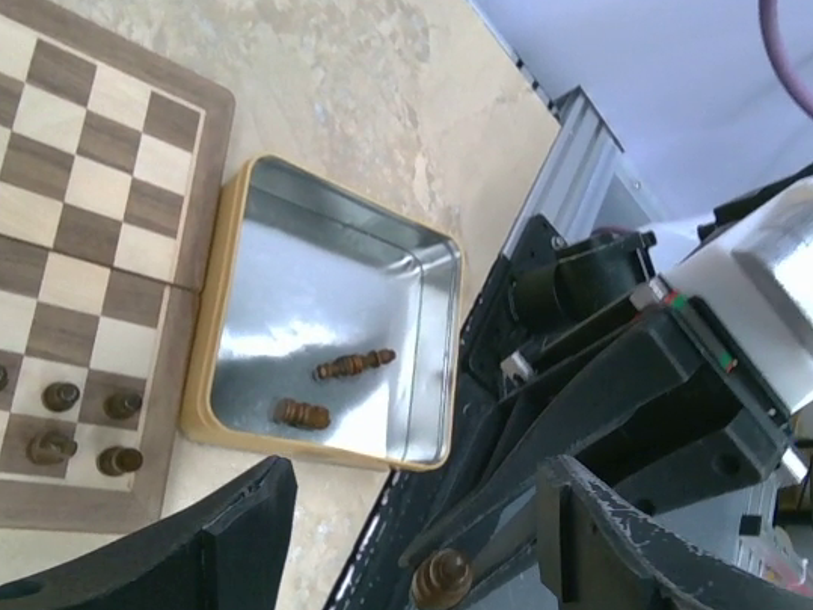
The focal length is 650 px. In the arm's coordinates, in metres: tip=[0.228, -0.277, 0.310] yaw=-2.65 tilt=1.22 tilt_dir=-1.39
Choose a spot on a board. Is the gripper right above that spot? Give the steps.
Board: at (18, 142)
Going straight down, the gripper lands at: (115, 509)
Offset right in the image ≈ -0.075 m
Offset up in the image ≈ 0.188 m
Image right, in the arm's axes = (cos(yaw), sin(yaw)) = (cos(-2.65), sin(-2.65)) = (-0.882, -0.472)
Image up, in the arm's axes = (-sin(yaw), cos(yaw)) = (0.472, -0.882)
Move = offset right × image right + offset up × image up = -0.075 × (-0.882, -0.472) + 0.188 × (0.472, -0.882) = (0.155, -0.130) m
New position = tip + move = (0.228, -0.277) + (0.155, -0.130) = (0.383, -0.407) m
Distance to move = √(0.155² + (-0.130)²) = 0.202 m
Lined up (within 0.02 m)? 0.202 ≥ 0.02, so no
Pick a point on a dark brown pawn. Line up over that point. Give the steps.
Dark brown pawn: at (308, 415)
Going straight down, the gripper lands at: (115, 509)
Offset right in the image ≈ 0.114 m
Offset up in the image ≈ 0.066 m
Image right, in the arm's axes = (cos(yaw), sin(yaw)) = (cos(-2.65), sin(-2.65)) = (-0.882, -0.472)
Image up, in the arm's axes = (-sin(yaw), cos(yaw)) = (0.472, -0.882)
Move = offset right × image right + offset up × image up = 0.114 × (-0.882, -0.472) + 0.066 × (0.472, -0.882) = (-0.069, -0.112) m
New position = tip + move = (0.228, -0.277) + (-0.069, -0.112) = (0.159, -0.389) m
Distance to move = √((-0.069)² + (-0.112)²) = 0.132 m
Already lined up (within 0.02 m)? 0.132 ≥ 0.02, so no
